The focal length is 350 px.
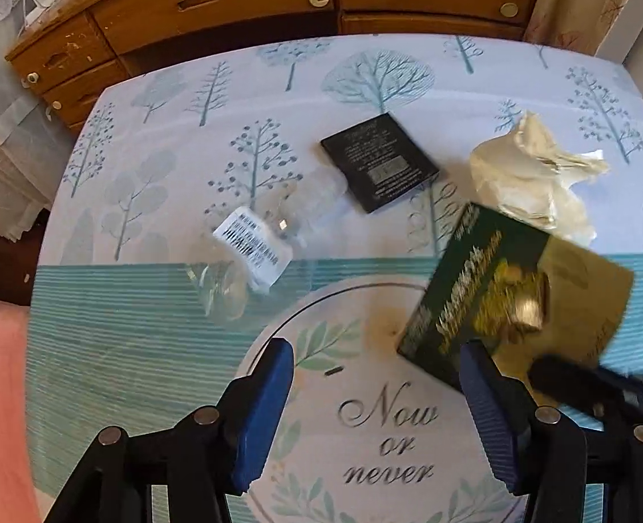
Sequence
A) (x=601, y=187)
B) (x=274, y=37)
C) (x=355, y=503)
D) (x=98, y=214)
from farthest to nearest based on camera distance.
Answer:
(x=274, y=37) → (x=98, y=214) → (x=601, y=187) → (x=355, y=503)

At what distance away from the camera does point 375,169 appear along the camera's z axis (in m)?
0.243

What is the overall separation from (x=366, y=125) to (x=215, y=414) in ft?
0.774

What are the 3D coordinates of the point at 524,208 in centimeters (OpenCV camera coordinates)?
(12.3, -3.3, 18.8)

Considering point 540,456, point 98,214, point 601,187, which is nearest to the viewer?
point 540,456

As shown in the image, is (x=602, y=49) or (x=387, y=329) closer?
(x=387, y=329)

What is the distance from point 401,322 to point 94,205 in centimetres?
30.6

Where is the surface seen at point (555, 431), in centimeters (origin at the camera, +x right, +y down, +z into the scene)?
(5.2, 4.0, 6.1)

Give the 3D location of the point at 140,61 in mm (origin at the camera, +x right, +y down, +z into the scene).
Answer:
(-441, -453, 646)

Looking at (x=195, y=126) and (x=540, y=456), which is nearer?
(x=540, y=456)

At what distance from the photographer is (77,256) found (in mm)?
282

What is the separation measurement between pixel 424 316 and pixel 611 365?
147 millimetres

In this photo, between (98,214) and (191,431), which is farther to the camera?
(98,214)

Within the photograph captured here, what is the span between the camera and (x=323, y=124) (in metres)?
0.274

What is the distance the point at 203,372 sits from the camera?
0.224 m

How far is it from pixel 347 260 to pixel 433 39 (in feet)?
0.828

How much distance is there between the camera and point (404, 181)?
0.236 m

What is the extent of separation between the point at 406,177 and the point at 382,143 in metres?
0.035

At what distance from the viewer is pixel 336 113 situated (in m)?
0.276

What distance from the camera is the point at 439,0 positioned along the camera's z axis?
44.7 centimetres

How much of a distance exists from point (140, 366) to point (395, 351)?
0.612 ft

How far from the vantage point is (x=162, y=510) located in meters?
0.189

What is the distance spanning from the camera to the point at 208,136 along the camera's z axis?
294mm
